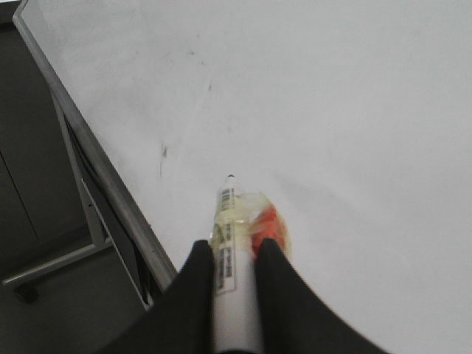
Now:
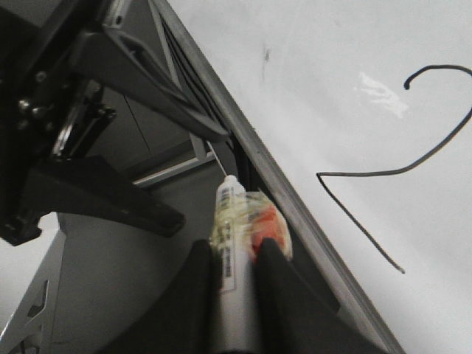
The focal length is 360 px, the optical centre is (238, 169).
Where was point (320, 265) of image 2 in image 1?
out of view
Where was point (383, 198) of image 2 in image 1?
hidden
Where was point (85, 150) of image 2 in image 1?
moved
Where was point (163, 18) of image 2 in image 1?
[61, 106]
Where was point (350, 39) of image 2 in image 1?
[241, 144]
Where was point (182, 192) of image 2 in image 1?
[73, 284]
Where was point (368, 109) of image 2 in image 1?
hidden
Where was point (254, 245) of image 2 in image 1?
on the gripper
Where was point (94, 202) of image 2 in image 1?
moved
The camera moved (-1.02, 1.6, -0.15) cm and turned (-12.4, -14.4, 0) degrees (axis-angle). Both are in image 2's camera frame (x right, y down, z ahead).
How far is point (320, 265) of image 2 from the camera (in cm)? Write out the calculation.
Same point in image 1: out of view, so can't triangulate
Estimated depth ≈ 26.7 cm
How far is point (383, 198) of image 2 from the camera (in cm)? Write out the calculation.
Same point in image 1: hidden, so can't triangulate
Estimated depth ≈ 24.2 cm
